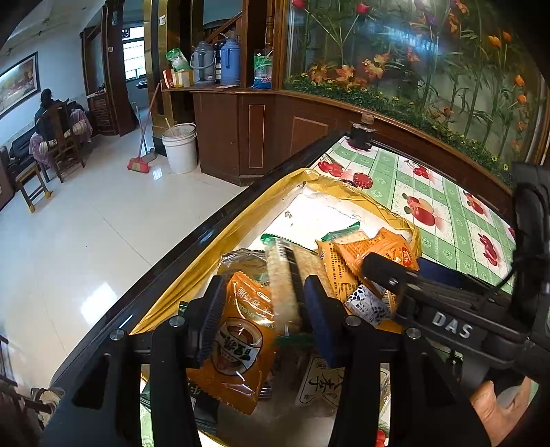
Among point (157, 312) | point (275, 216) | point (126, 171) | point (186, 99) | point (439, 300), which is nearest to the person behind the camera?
point (439, 300)

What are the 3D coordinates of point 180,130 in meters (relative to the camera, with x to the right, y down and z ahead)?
(-0.730, -0.830, 1.619)

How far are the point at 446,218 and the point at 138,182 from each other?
206.9 centimetres

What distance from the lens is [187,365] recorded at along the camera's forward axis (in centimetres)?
6.0

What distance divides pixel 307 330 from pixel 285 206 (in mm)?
185

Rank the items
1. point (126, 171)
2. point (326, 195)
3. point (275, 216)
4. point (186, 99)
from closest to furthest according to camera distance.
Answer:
point (275, 216), point (326, 195), point (186, 99), point (126, 171)

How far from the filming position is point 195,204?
1462 millimetres

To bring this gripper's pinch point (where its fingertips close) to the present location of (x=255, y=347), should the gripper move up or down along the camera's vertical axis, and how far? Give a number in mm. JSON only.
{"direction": "down", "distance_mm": 40}

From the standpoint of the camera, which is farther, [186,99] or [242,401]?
[186,99]

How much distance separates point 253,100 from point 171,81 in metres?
0.83

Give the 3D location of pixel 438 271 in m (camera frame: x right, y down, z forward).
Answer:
(0.159, 0.042, 0.142)

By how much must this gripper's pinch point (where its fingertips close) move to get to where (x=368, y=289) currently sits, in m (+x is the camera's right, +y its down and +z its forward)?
(0.081, 0.014, 0.015)

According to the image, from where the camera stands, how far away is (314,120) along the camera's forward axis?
114.6 cm

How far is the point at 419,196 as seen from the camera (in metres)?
0.35

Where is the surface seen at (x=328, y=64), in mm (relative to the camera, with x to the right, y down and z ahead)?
(373, -936, 928)

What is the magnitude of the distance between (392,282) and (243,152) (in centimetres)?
145.0

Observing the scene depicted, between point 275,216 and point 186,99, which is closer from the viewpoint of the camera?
point 275,216

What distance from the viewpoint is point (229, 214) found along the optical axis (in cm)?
27.3

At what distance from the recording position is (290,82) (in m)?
1.11

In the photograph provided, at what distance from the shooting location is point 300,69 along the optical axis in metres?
1.05

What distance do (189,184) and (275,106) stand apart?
2.971 feet

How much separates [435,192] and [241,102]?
119.4 centimetres

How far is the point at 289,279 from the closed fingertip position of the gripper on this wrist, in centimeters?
2.0

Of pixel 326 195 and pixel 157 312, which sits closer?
pixel 157 312

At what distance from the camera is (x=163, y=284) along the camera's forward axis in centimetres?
19.5

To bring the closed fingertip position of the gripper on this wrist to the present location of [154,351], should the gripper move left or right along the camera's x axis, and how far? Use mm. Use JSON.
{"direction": "left", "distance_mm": 36}

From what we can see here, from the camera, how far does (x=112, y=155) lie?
2131 mm
